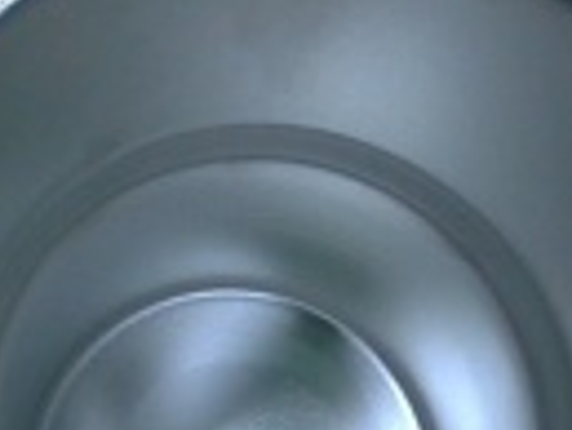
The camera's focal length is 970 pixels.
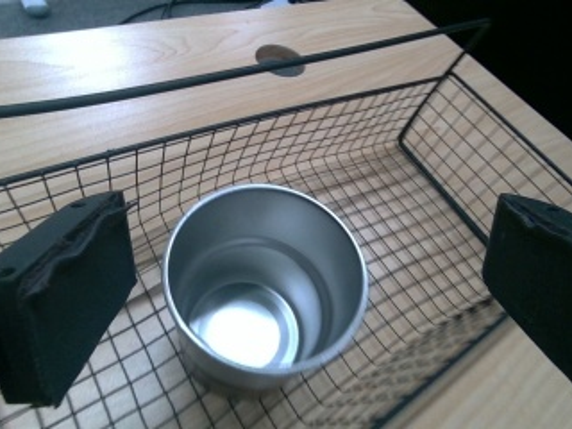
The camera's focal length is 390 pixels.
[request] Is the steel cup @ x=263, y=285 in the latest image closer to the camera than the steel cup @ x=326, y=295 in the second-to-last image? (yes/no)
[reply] no
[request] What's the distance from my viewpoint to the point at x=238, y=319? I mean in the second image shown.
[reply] 20.4 cm
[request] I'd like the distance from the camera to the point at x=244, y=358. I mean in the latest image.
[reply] 19.6 cm
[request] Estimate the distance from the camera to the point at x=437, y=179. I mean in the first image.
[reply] 11.1 cm
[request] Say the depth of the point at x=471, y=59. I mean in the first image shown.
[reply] 9.9 cm
